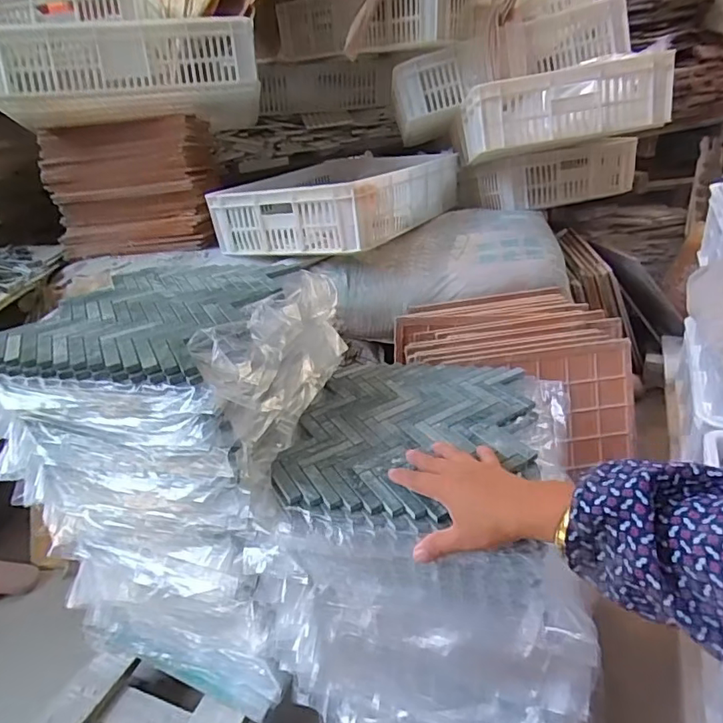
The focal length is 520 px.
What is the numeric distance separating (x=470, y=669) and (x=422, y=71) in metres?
1.19

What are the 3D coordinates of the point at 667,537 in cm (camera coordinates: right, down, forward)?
(18.8, 10.7, 32.4)

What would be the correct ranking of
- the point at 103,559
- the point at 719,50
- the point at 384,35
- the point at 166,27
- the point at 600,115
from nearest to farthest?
the point at 103,559 < the point at 166,27 < the point at 600,115 < the point at 384,35 < the point at 719,50

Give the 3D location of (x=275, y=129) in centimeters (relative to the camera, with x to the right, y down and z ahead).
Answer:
(-24.3, -65.7, 143.2)

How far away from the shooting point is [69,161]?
1026mm

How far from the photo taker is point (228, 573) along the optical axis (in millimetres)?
523

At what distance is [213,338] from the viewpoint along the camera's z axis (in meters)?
0.49

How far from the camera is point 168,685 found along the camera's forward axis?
71.3 cm

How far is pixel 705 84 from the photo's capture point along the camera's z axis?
147.0 cm

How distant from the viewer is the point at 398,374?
2.212 ft

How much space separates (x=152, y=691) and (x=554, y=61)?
5.080 ft

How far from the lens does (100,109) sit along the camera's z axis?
3.286 feet

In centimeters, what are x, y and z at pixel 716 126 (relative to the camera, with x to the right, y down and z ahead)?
(118.6, -78.7, 168.3)

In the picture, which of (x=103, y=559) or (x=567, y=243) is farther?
(x=567, y=243)

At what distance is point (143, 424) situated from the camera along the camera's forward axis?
470 millimetres

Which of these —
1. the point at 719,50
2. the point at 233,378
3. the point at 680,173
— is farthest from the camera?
the point at 680,173

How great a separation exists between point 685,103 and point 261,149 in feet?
4.12

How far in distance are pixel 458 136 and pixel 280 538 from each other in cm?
121.6

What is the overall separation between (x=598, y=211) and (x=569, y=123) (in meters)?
0.56

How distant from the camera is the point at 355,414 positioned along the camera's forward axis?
614 mm

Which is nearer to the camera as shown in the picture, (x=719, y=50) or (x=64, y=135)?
(x=64, y=135)

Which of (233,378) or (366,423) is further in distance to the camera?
(366,423)

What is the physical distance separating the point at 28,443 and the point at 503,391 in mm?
508
